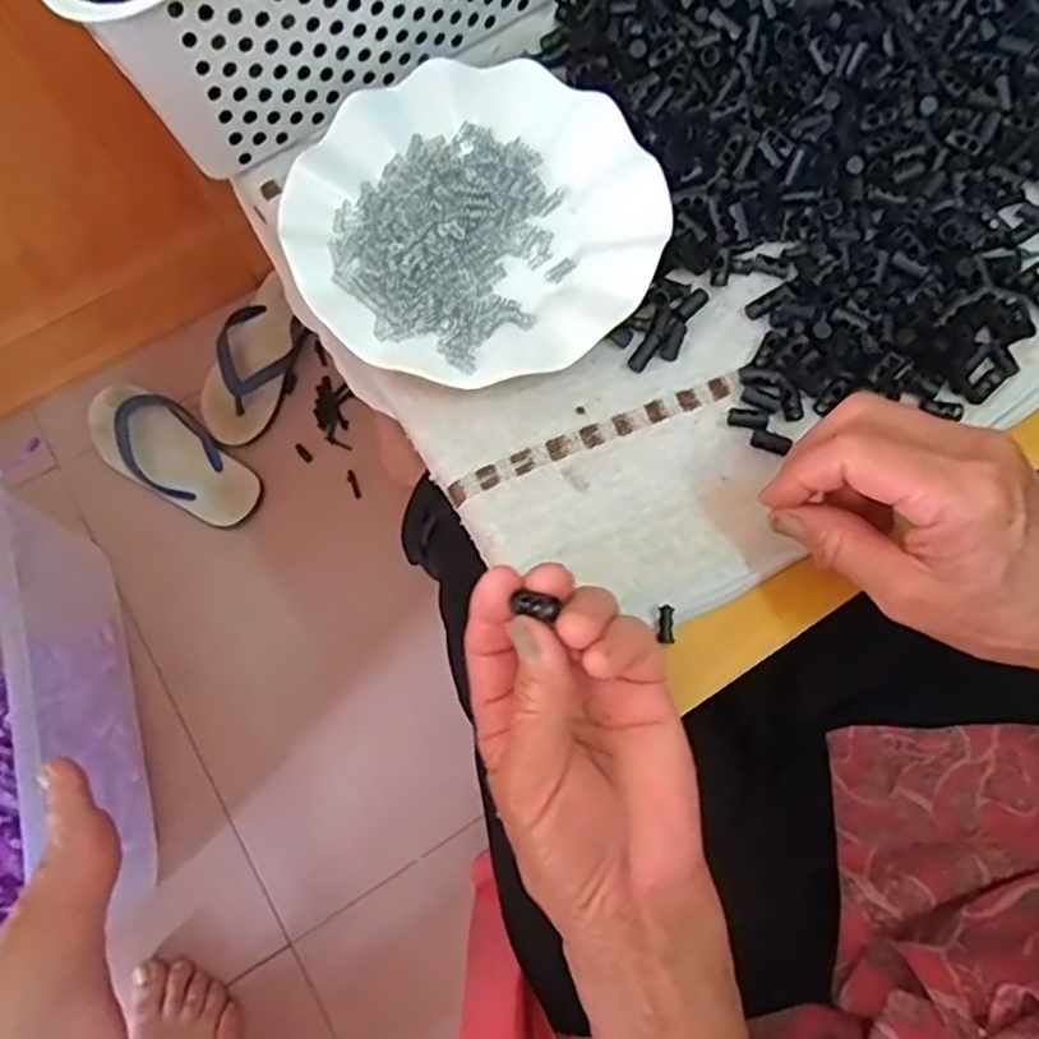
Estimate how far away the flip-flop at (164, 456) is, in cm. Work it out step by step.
Edges: (90, 403), (260, 503)
Physical size ≈ 22.9 cm
Size in the image = √((260 - 90)² + (503 - 403)²) = 197 px
Focal length ≈ 760 px
Distance from the camera = focal length × physical size / size in the image = 760 × 22.9 / 197 = 88.3 cm
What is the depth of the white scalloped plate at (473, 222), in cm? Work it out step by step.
Edges: (277, 222), (672, 222)
Physical size ≈ 20.2 cm
Size in the image = 672 - 277 = 395 px
Distance from the camera = focal length × physical size / size in the image = 760 × 20.2 / 395 = 38.9 cm
